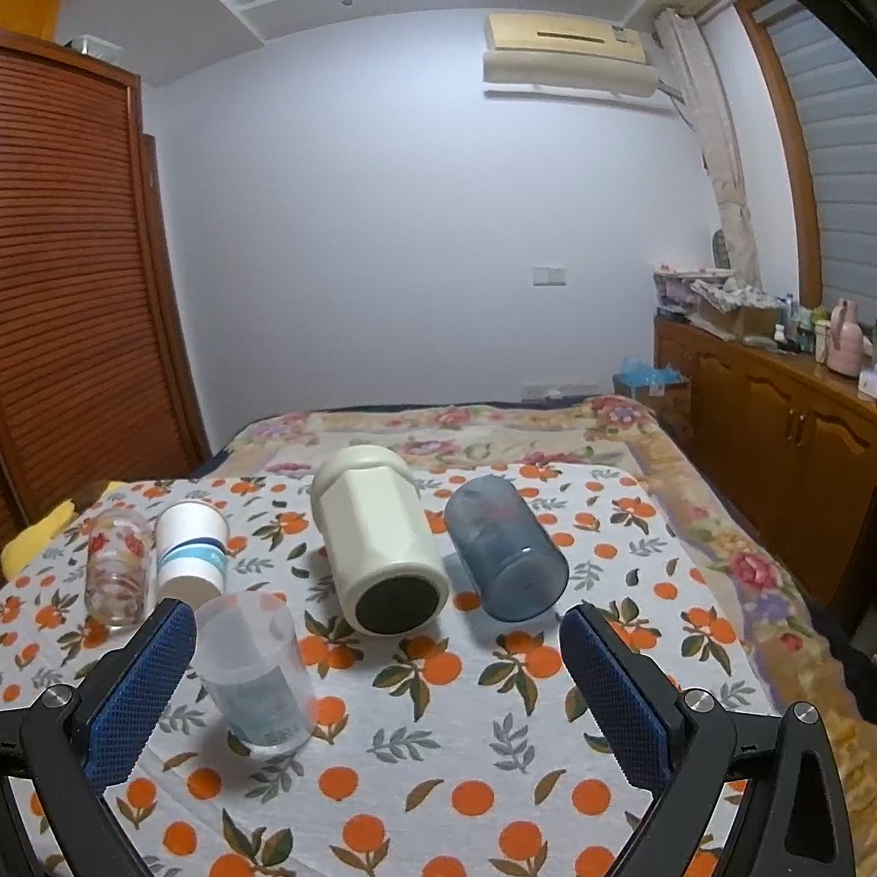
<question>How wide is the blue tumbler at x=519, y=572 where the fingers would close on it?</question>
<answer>~59 mm</answer>
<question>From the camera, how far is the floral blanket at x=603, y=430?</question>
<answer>~1186 mm</answer>
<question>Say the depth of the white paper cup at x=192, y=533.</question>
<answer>~324 mm</answer>
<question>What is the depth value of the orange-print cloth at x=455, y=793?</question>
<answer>~179 mm</answer>
